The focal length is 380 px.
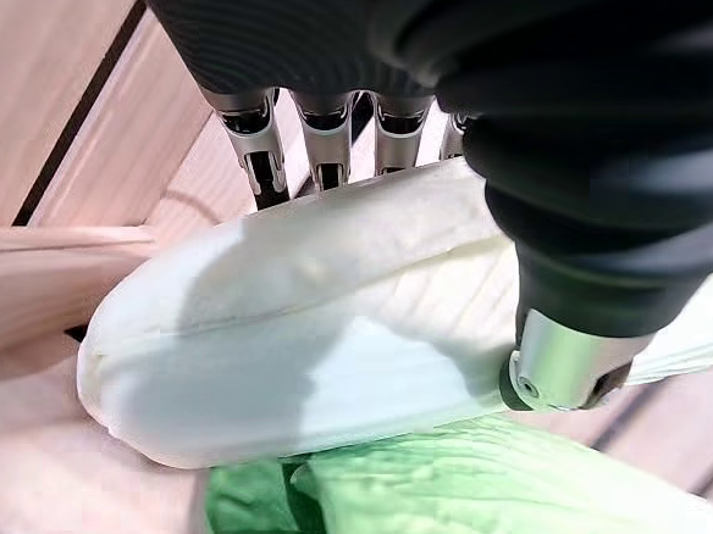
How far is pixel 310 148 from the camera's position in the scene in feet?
0.50

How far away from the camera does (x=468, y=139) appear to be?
61 millimetres

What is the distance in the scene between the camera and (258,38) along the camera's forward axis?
0.229 feet

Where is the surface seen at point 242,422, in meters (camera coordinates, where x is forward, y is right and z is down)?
(0.110, -0.033, 0.046)

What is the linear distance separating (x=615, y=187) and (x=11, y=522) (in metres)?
0.12

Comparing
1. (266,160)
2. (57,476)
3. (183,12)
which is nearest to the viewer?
(183,12)

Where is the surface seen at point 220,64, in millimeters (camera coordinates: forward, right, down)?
(81, -27, -40)

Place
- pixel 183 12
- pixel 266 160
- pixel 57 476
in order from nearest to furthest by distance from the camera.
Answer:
pixel 183 12 < pixel 57 476 < pixel 266 160

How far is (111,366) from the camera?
11.0 cm

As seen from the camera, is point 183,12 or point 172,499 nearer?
point 183,12

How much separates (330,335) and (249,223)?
4.4 centimetres

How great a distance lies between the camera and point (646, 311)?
0.194 ft

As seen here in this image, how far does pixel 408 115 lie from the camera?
12.8cm

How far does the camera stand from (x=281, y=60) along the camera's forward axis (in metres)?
0.07

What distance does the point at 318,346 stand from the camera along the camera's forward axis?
0.11 m

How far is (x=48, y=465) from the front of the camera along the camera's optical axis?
0.09 metres

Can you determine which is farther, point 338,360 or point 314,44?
point 338,360

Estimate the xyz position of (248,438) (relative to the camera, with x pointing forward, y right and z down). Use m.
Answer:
(0.110, -0.032, 0.051)

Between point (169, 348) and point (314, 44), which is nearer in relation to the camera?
point (314, 44)

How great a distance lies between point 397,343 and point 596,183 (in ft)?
0.24

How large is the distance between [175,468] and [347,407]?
57 millimetres

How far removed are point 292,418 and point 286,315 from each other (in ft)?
0.10
